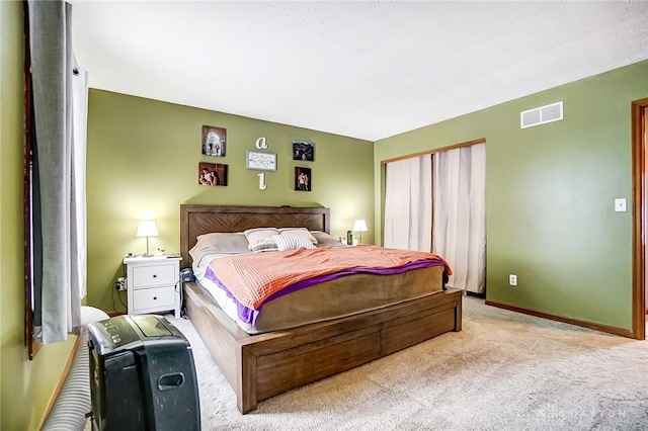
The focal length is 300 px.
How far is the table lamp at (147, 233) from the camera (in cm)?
315.2
